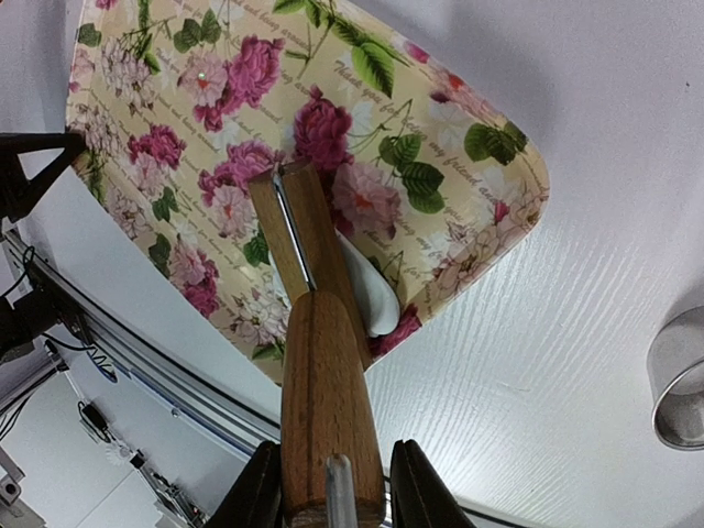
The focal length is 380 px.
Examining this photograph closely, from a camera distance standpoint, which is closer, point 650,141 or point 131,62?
point 650,141

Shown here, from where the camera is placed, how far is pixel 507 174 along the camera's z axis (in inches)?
5.14

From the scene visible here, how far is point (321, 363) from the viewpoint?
10.9 centimetres

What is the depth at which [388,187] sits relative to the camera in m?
0.157

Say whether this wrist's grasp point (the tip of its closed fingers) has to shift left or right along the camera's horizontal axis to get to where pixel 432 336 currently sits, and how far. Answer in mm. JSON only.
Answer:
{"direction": "right", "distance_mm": 43}

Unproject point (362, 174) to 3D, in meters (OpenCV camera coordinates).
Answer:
(0.008, -0.039, 0.160)

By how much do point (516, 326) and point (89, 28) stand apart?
0.326m

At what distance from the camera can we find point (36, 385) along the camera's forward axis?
0.595 m

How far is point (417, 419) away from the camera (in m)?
0.225

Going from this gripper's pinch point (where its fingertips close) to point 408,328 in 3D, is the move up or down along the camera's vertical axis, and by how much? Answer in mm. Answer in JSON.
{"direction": "up", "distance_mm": 22}

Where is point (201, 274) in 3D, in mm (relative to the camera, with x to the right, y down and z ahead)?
(-96, 6, 245)

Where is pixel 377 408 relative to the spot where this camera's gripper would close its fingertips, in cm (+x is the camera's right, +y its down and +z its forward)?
(2.0, 4.4, 14.4)

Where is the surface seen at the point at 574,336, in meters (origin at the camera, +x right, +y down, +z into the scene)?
(0.107, 0.033, 0.151)

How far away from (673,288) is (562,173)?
0.073 meters

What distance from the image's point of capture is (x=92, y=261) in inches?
13.84

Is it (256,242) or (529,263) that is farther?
(256,242)

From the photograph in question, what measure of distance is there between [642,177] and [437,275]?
0.317 ft

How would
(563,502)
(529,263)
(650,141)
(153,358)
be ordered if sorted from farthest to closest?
(153,358) → (563,502) → (529,263) → (650,141)

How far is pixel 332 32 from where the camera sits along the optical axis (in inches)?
5.36

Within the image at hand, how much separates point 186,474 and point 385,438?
0.492 metres

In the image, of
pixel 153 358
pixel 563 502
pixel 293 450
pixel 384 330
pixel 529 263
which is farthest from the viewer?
pixel 153 358

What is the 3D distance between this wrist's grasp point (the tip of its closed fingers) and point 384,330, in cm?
8.3

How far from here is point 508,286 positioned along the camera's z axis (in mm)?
157

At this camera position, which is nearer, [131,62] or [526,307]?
[526,307]

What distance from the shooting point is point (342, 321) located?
13.1cm

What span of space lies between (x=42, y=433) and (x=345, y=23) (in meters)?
1.412

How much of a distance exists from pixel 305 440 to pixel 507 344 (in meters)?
0.124
